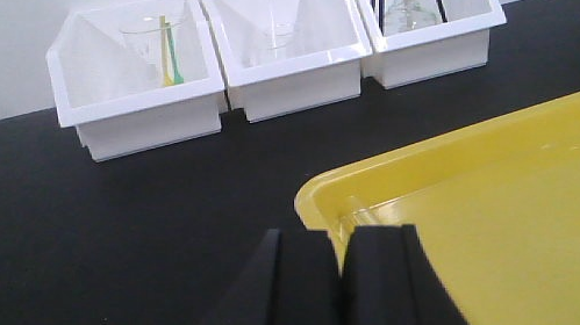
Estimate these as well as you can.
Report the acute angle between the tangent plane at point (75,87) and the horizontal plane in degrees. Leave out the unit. 82
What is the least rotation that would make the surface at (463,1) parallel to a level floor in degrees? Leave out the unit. 85
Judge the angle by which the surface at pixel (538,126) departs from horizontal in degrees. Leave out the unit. 73
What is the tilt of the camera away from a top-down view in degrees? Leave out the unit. 61
